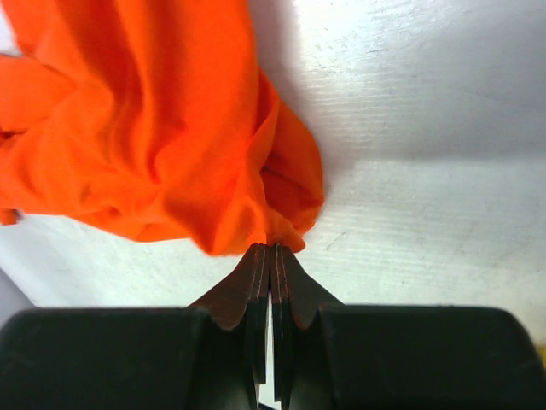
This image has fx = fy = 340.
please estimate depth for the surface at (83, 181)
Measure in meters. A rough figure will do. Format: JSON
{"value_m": 0.24}
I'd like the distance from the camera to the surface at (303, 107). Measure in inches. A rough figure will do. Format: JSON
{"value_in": 7}
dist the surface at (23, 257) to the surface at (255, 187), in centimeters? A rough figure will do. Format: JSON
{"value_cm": 57}
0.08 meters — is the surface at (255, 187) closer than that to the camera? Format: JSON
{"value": false}
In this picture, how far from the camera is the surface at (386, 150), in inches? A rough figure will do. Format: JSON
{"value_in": 6}
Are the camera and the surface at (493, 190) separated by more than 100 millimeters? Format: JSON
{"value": true}
